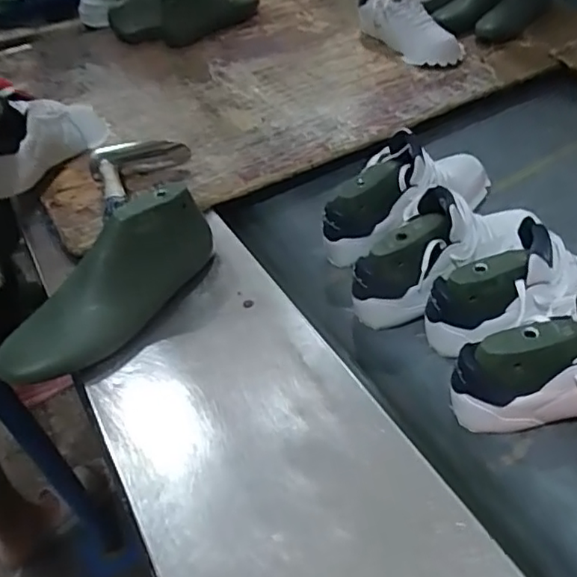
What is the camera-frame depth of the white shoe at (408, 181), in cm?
79.6
